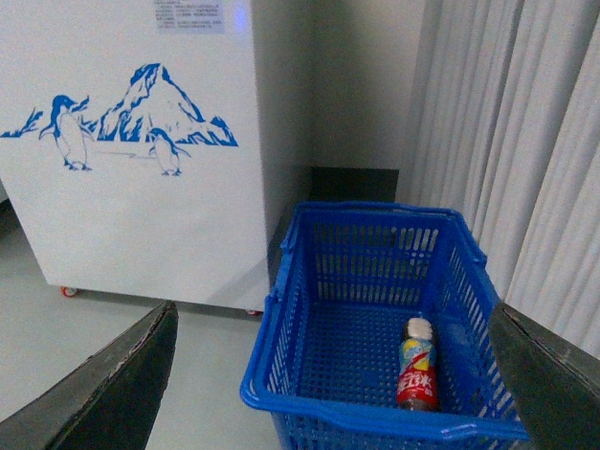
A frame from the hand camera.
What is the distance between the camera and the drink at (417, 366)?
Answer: roughly 61.4cm
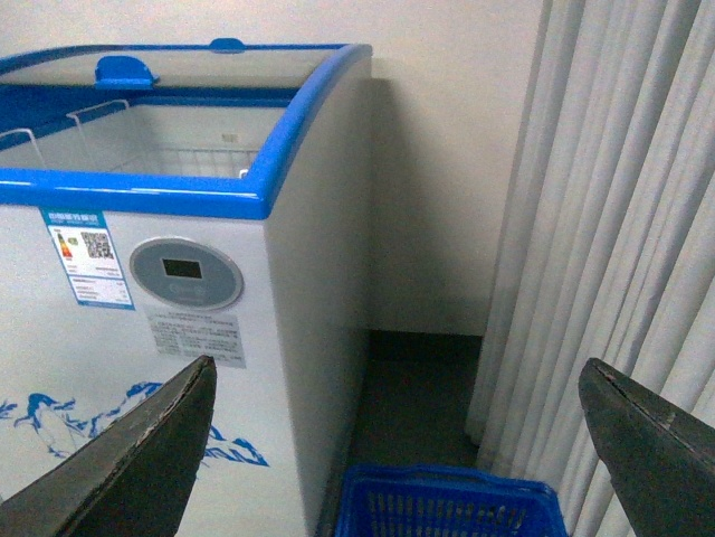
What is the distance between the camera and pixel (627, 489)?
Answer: roughly 8.5cm
